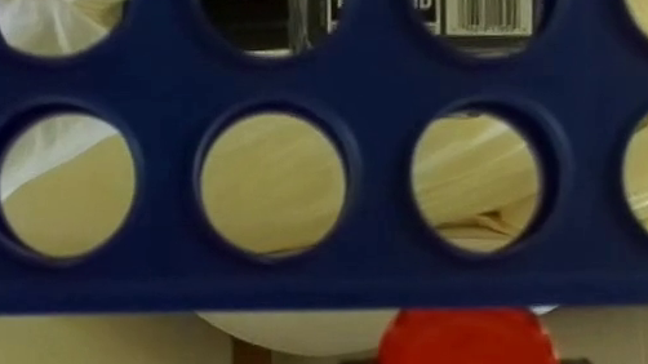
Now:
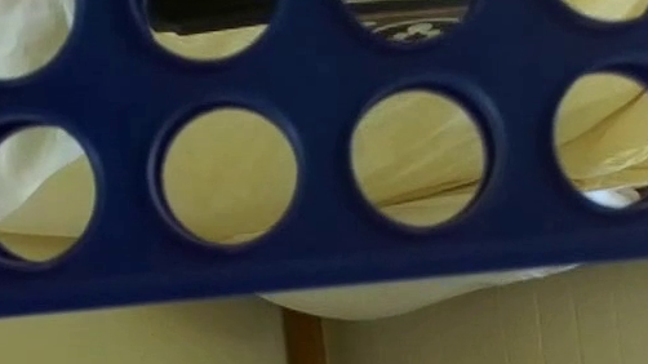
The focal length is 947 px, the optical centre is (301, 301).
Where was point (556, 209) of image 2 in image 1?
[619, 246]
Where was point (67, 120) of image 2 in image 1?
[109, 108]
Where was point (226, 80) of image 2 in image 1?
[284, 80]
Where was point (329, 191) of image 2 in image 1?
[383, 207]
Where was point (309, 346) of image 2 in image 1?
out of view
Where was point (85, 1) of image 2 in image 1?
out of view
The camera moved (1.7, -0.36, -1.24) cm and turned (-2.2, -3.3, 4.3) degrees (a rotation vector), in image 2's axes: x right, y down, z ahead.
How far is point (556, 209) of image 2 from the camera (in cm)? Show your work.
In image 1: (619, 246)
Lens distortion: small
Corrected for the turn = (619, 246) rotated by (2.2, 3.3, -4.3) degrees = (676, 181)
Shift in x = 676 - 556 = 120 px
Pixels from centre = 676 - 301 = 375 px
Depth = (focal length * move right - pixels from centre * move ahead) / shift = (947 * 1.7 - 375 * (-1.24)) / 120 = (1609.9 - (-465)) / 120 = 2074.9 / 120 = 17.3 cm
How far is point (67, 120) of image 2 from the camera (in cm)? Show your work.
In image 1: (109, 108)
Lens distortion: small
Corrected for the turn = (109, 108) rotated by (2.2, 3.3, -4.3) degrees = (149, 85)
Shift in x = 149 - 67 = 82 px
Pixels from centre = 149 - 301 = -152 px
Depth = (focal length * move right - pixels from centre * move ahead) / shift = (947 * 1.7 - (-152) * (-1.24)) / 82 = (1609.9 - 188.48) / 82 = 1421.42 / 82 = 17.3 cm
